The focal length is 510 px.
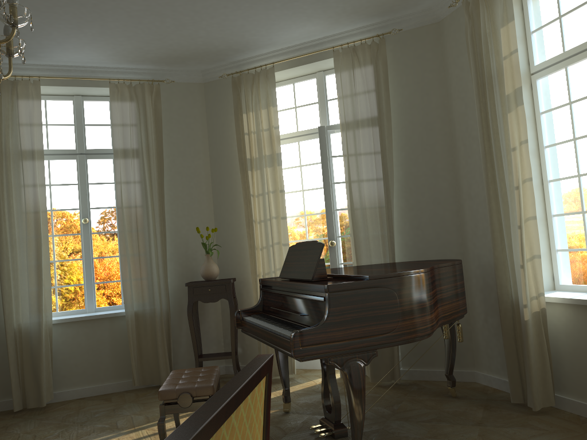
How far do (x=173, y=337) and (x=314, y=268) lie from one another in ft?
9.72

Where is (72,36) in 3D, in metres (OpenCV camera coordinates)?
(-2.12, -1.76, 4.88)

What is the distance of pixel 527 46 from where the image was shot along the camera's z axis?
14.3ft

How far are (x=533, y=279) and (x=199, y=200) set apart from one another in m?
3.73

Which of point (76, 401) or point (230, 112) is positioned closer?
point (76, 401)

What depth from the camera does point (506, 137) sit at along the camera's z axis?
3.98 meters

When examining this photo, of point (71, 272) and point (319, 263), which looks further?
point (71, 272)

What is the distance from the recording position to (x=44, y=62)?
5.43m

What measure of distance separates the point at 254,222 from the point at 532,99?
2.98 metres

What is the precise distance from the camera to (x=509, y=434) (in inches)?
137

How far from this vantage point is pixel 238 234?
5928 millimetres

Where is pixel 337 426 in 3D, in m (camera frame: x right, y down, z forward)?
(0.32, 1.50, 3.69)

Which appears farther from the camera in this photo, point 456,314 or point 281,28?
point 281,28

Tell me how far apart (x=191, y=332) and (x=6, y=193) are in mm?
2375

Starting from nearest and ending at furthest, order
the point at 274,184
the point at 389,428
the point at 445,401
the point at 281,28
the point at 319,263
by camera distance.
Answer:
the point at 319,263, the point at 389,428, the point at 445,401, the point at 281,28, the point at 274,184

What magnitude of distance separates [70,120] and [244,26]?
2.44 meters

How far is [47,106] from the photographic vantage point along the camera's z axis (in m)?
5.86

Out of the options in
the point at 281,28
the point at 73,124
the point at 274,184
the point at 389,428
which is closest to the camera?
the point at 389,428

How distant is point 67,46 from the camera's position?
16.7ft

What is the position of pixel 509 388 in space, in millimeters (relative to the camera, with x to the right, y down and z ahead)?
(1722, 1344, 4046)

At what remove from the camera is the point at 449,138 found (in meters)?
4.93

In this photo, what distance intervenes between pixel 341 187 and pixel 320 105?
1041 mm

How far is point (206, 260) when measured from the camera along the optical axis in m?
5.67
